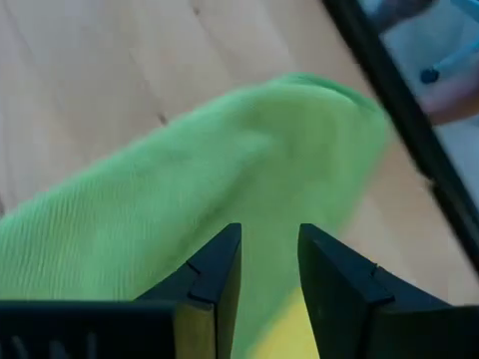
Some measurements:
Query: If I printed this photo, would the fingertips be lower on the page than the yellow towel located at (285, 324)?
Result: No
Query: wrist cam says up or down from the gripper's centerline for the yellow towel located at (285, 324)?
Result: Down
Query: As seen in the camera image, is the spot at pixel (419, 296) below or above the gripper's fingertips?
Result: Below
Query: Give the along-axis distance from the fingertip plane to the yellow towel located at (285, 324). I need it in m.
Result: ~0.036 meters
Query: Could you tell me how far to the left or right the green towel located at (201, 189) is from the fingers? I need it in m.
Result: 0.031 meters left
